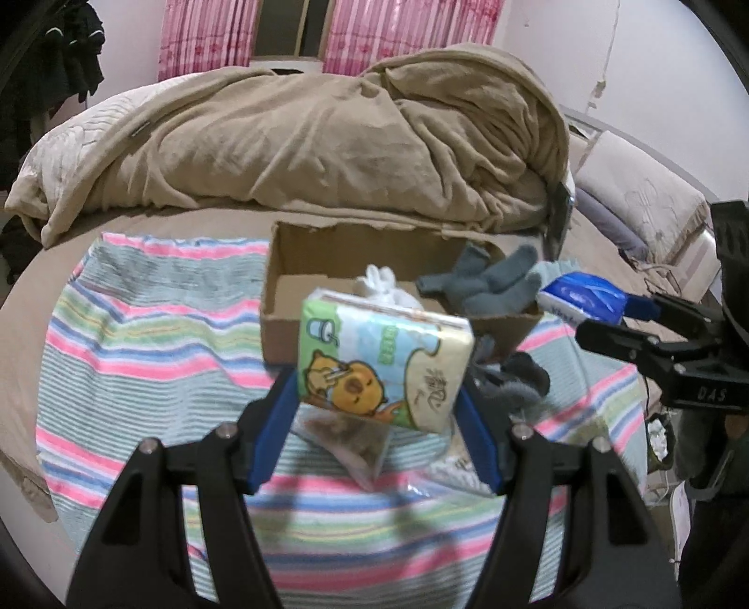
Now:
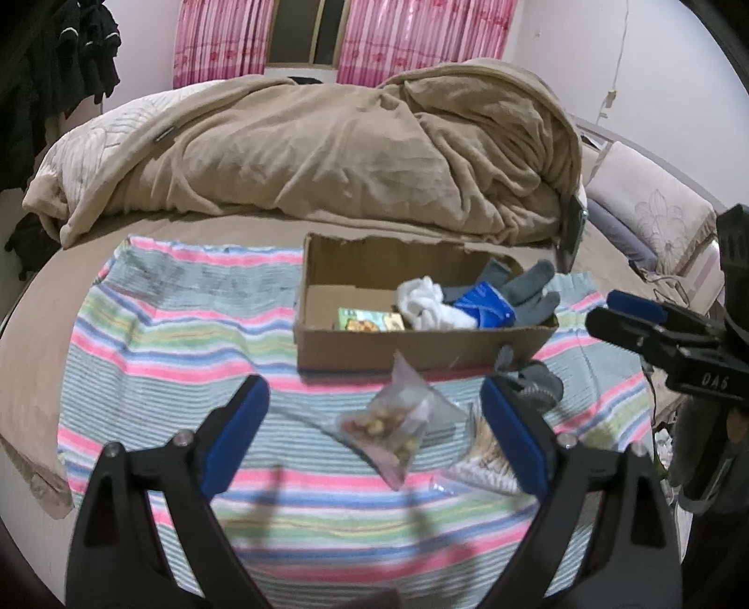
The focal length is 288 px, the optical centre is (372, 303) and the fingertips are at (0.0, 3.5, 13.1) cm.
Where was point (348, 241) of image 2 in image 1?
[317, 228]
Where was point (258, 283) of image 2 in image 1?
[229, 276]
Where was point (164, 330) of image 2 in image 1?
[134, 326]
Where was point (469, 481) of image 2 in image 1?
[447, 482]
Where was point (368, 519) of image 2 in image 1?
[337, 522]
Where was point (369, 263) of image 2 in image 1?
[340, 251]
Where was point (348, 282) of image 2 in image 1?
[319, 271]
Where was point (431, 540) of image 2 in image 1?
[410, 544]
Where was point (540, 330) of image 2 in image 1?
[523, 318]
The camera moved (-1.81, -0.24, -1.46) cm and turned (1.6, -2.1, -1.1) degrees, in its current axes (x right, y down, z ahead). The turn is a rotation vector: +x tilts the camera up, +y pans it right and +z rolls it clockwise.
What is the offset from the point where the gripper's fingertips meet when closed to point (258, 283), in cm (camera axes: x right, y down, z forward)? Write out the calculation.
Same point in image 1: (229, 276)
Lens distortion: too large to triangulate
Depth ≈ 31.6 cm
Right of the camera ≈ -13.2 cm
Down from the camera ≈ -2.3 cm
Offset = (right, down, depth) − fingertips = (-13.2, -2.3, 31.6) − (0.0, 3.5, 13.1) = (-13.2, -5.8, 18.5) cm
Between the fingers? no
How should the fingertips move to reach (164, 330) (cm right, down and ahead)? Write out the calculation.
Same point in image 1: (134, 326)
Lens distortion: too large to triangulate
Depth ≈ 24.6 cm
Right of the camera ≈ -22.2 cm
Down from the camera ≈ 2.9 cm
Offset = (right, down, depth) − fingertips = (-22.2, 2.9, 24.6) − (0.0, 3.5, 13.1) = (-22.2, -0.6, 11.5) cm
Between the fingers? no
